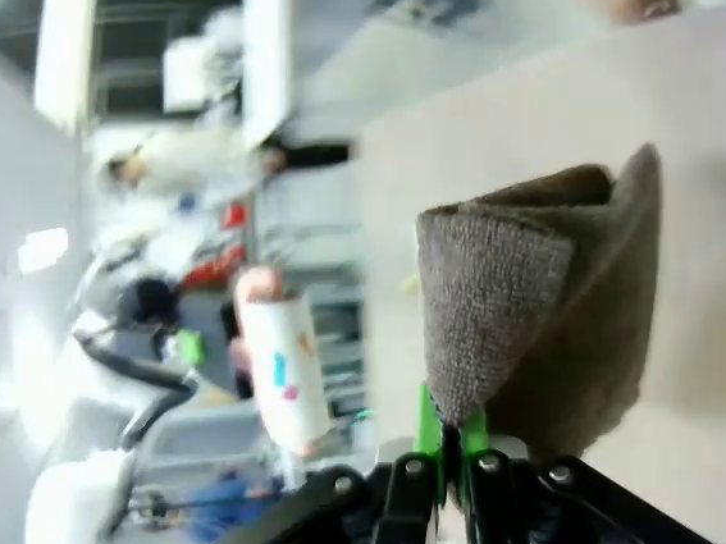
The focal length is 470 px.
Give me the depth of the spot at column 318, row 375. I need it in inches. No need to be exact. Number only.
12
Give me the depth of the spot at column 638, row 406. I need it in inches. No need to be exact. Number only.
11
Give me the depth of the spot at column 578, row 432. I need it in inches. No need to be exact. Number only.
6
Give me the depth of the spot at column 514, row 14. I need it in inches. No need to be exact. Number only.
54
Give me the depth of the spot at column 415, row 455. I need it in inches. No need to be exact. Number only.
4
